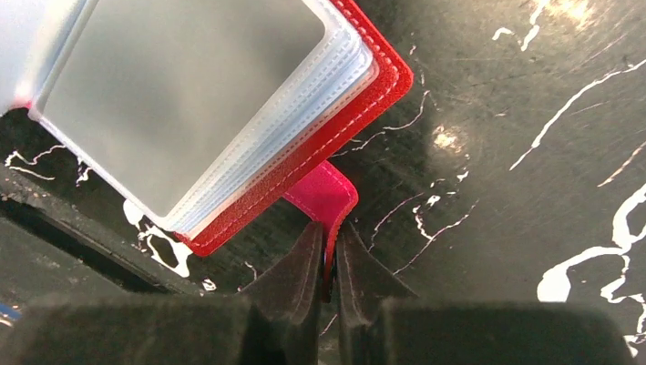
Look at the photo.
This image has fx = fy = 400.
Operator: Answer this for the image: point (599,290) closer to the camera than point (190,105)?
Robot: no
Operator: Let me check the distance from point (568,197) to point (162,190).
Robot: 138 mm
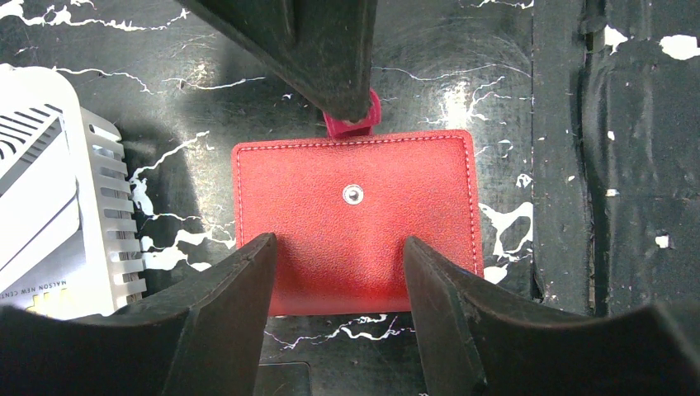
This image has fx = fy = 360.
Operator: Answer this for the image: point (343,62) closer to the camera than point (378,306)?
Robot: yes
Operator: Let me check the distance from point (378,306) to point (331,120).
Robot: 81 mm
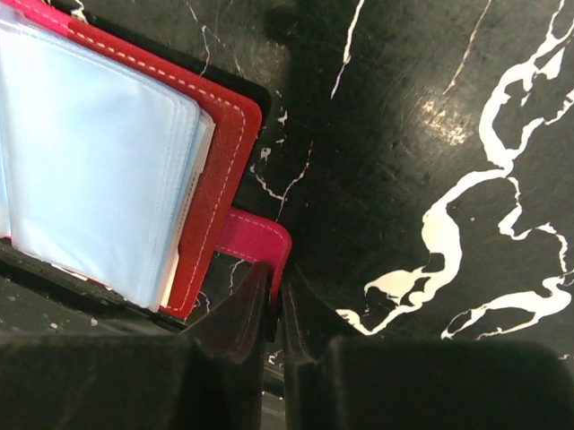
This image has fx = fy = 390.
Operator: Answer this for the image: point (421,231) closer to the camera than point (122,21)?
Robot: no
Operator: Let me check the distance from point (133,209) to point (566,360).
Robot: 123 mm
